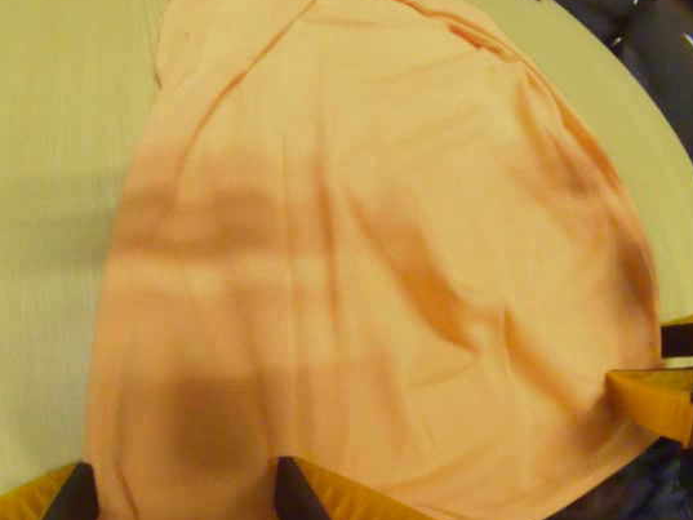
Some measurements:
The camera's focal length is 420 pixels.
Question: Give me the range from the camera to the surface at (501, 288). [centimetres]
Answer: 19.6 cm

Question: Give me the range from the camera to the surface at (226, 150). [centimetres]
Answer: 17.3 cm

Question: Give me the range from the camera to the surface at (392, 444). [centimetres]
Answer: 15.9 cm

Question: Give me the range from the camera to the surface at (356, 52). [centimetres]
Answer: 22.9 cm

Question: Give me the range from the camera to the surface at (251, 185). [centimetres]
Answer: 17.1 cm

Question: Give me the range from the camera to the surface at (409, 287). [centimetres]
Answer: 18.3 cm

